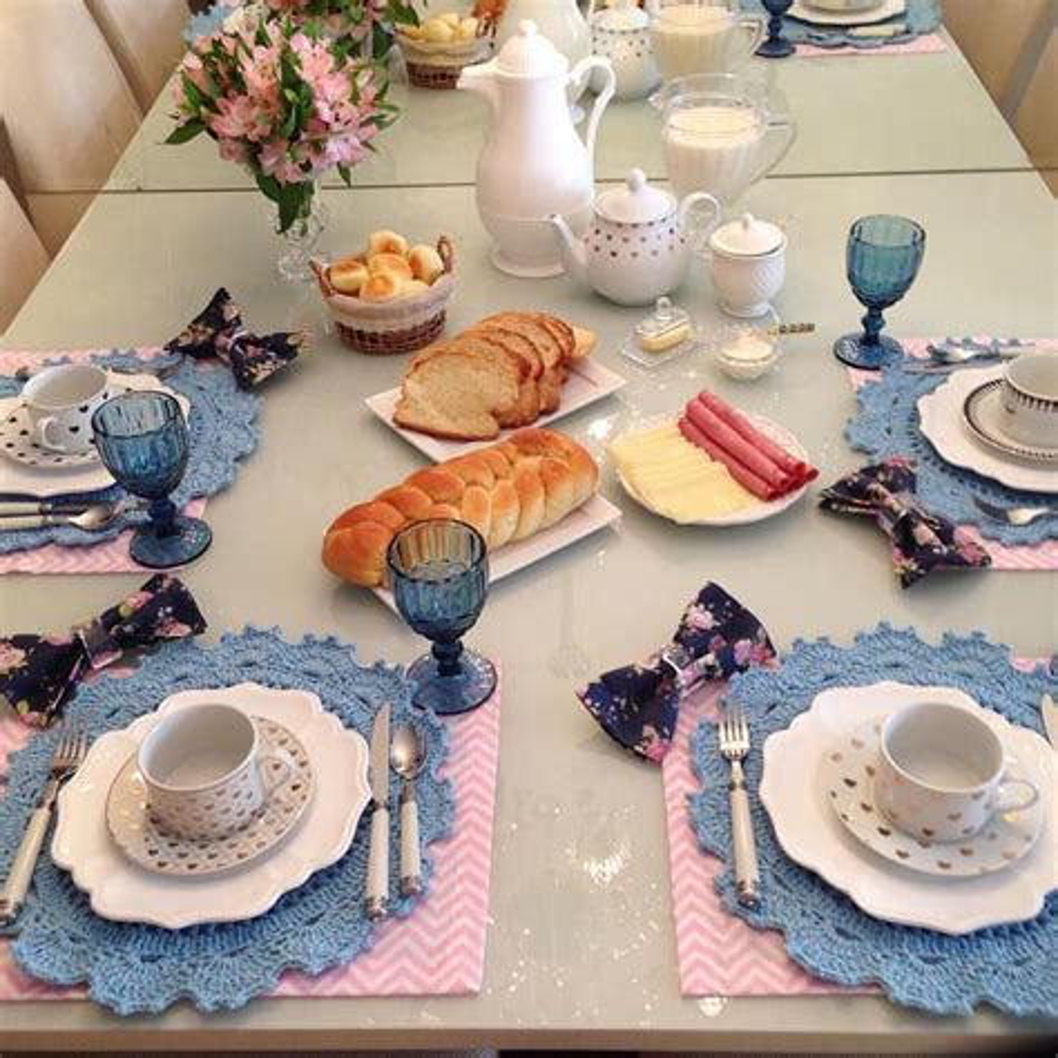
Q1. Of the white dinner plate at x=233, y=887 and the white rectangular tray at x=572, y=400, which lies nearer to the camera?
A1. white dinner plate

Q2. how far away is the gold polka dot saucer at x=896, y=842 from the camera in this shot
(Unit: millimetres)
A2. 1440

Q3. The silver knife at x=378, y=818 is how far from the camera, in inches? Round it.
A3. 59

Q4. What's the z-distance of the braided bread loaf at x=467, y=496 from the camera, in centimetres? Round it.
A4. 174

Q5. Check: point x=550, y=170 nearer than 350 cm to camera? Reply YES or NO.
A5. YES

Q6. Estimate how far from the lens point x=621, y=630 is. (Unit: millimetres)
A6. 1678

